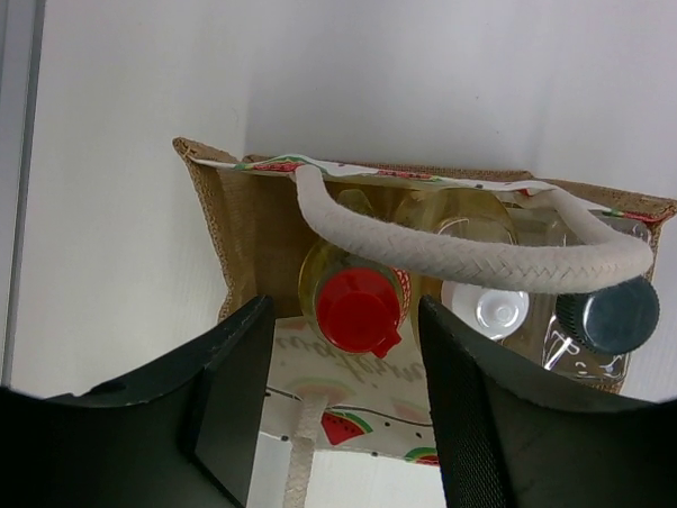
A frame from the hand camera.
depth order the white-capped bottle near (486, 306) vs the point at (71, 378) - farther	the point at (71, 378)
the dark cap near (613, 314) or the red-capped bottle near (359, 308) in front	the red-capped bottle
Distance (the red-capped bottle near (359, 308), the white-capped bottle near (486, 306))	49 mm
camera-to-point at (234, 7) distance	326 mm
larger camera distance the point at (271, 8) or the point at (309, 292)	the point at (271, 8)
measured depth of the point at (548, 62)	328 mm
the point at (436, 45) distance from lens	328 mm
